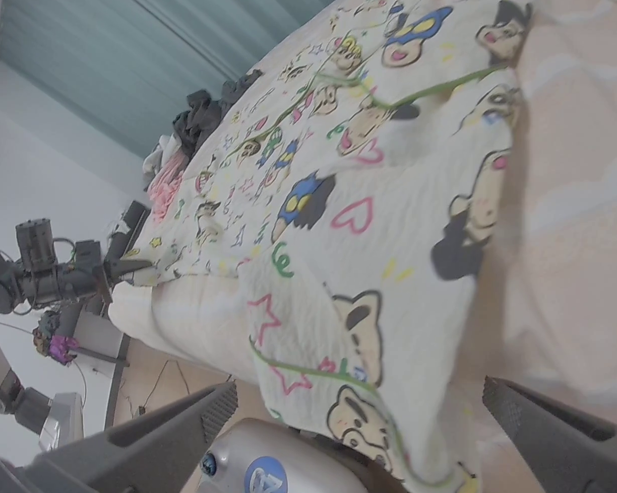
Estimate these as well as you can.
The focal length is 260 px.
How far is point (114, 234) from where the picture was taken?
Answer: That's 231.0 cm.
Looking at this photo, what's the depth of point (242, 340)?
Answer: Estimated at 19.5 cm.
How far does point (458, 94) lie from the point of view of this shot?
Answer: Roughly 11.5 cm from the viewpoint.
Is point (486, 138) less than 4 cm from the camera?
Answer: No.
So how far away from us is point (148, 90) in this picture?
Answer: Estimated at 181.6 cm.
how far away is point (242, 340) from point (114, 234)
Answer: It comes to 282.7 cm.
Need to know if point (316, 391) is further from the camera than point (305, 173).
Answer: No.
